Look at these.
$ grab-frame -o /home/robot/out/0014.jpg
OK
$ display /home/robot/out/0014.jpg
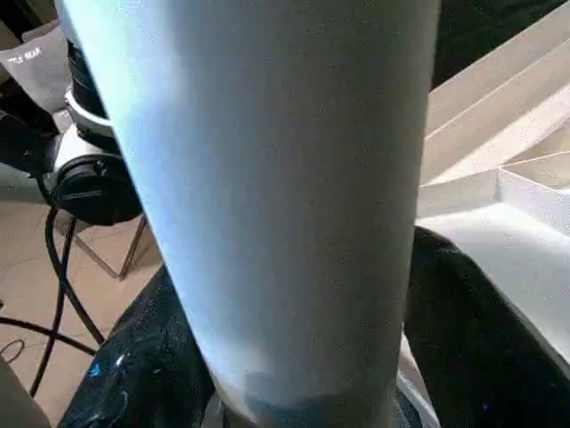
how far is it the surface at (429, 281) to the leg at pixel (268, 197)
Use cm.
4.8 cm.

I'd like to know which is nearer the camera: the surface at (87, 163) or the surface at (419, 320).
The surface at (419, 320).

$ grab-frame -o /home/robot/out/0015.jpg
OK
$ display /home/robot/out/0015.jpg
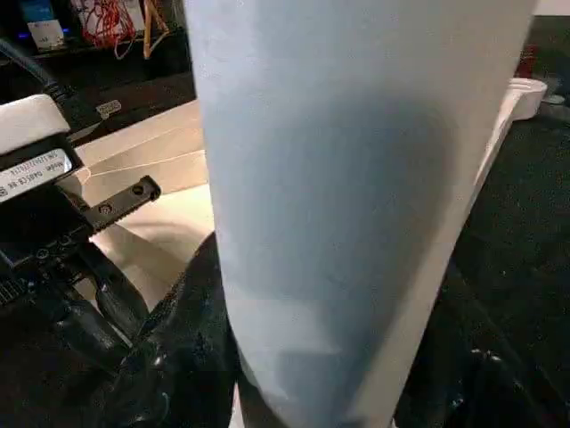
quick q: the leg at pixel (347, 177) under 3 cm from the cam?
No.

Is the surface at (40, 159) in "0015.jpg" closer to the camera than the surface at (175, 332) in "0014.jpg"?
No.

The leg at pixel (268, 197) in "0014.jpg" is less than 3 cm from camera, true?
No.

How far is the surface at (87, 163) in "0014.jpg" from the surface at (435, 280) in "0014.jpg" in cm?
23.9 cm.

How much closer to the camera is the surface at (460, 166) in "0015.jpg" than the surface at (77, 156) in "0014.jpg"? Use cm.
18.4 cm.

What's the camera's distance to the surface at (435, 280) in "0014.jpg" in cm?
7.3 cm.

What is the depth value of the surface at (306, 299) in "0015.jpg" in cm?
5.9 cm.

